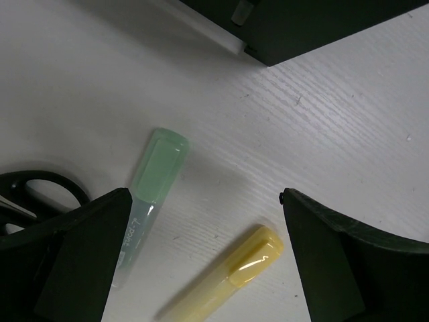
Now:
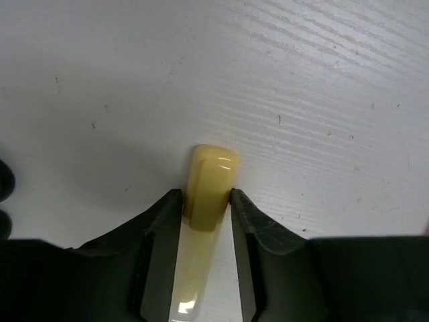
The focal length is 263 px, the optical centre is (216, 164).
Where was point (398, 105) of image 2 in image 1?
[380, 221]
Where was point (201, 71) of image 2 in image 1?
[257, 169]
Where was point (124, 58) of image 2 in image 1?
[207, 148]
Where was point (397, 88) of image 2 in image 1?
[382, 210]
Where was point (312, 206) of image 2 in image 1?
hidden
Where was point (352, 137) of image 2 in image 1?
hidden
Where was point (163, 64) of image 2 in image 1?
[233, 159]
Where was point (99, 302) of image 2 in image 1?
on the gripper
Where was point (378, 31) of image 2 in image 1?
[377, 172]
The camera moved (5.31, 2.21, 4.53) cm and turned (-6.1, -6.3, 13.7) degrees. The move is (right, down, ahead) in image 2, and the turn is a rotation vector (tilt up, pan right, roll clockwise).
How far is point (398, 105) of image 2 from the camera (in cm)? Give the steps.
In image 1: (380, 221)
Lens distortion: small
With the camera's turn undone = (380, 221) rotated by (6.1, 6.3, -13.7) degrees = (428, 149)
Shift in y = 149 - 105 = 44 px
Pixels from centre = 149 - 164 = -15 px
Depth = (focal length × move down - pixels from centre × move ahead) / shift = (263 × 2.21 - (-15) × 4.53) / 44 = (581.23 - (-67.95)) / 44 = 649.18 / 44 = 14.8 cm
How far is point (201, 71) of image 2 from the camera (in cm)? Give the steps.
In image 1: (257, 169)
Lens distortion: small
With the camera's turn undone = (257, 169) rotated by (6.1, 6.3, -13.7) degrees = (284, 127)
Shift in x = 284 - 201 = 83 px
Pixels from centre = 284 - 216 = 68 px
Depth = (focal length × move right - pixels from centre × move ahead) / shift = (263 × 5.31 - 68 × 4.53) / 83 = (1396.53 - 308.04) / 83 = 1088.49 / 83 = 13.1 cm
